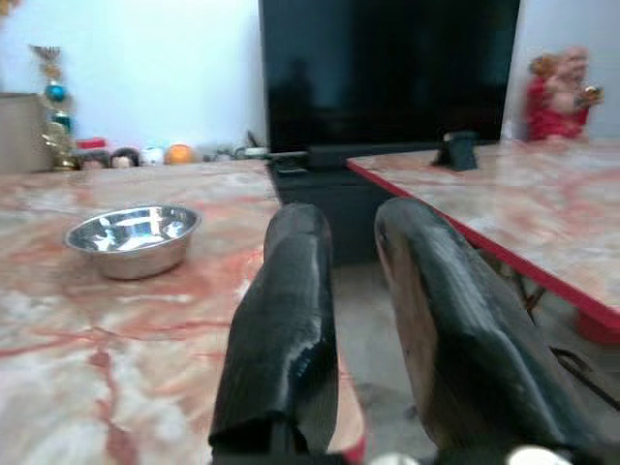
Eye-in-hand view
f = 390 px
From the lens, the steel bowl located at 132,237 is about 18 in away.
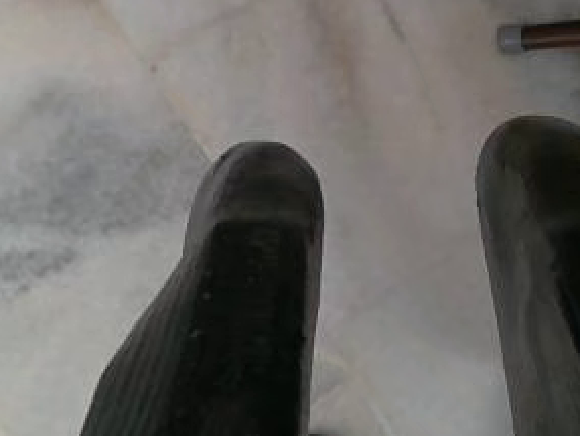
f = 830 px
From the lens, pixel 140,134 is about 27 in away.
